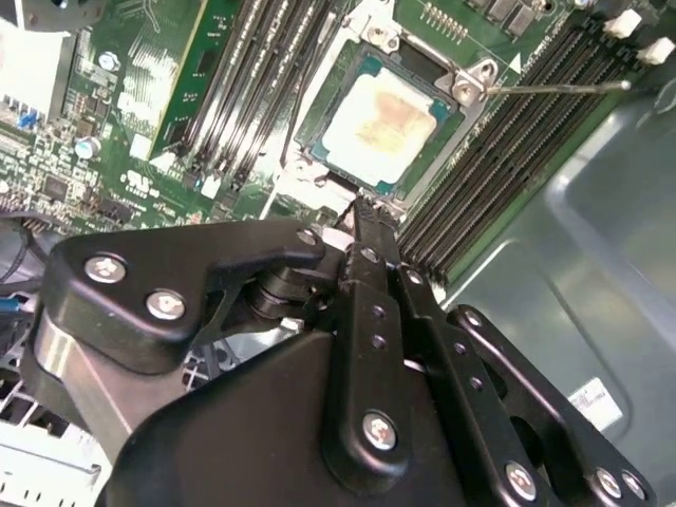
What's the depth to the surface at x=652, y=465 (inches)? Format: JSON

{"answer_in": 4.7}

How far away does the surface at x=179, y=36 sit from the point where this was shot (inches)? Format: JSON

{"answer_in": 7.1}

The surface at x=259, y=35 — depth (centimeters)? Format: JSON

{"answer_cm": 17.8}

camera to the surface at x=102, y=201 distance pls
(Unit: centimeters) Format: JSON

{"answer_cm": 22.4}

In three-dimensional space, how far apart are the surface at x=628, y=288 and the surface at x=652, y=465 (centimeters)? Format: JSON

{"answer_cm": 6.0}

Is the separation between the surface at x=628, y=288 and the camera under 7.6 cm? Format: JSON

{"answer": false}

